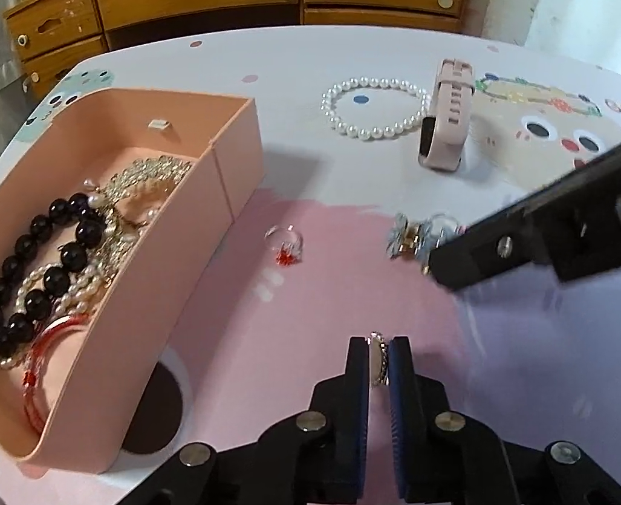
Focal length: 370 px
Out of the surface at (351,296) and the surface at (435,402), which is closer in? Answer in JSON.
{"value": "surface at (435,402)"}
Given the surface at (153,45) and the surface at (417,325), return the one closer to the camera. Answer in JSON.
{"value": "surface at (417,325)"}
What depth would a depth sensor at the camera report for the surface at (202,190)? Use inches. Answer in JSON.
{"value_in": 5.8}
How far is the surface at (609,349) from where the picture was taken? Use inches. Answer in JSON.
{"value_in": 5.0}
